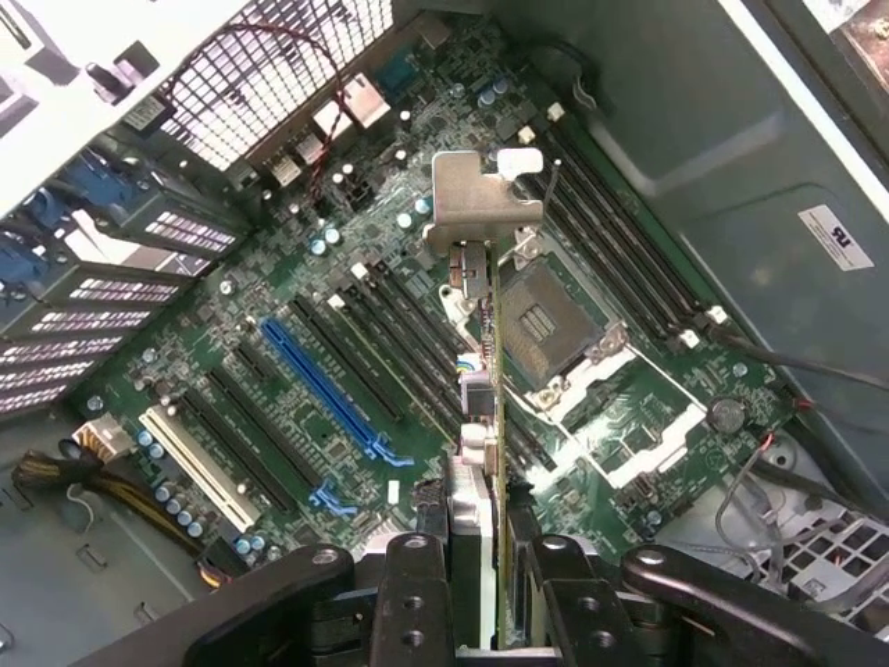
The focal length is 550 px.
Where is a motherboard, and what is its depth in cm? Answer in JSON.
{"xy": [288, 402], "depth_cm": 31.1}
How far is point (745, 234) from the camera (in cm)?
25.6
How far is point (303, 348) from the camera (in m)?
0.309
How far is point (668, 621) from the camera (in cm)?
9.6
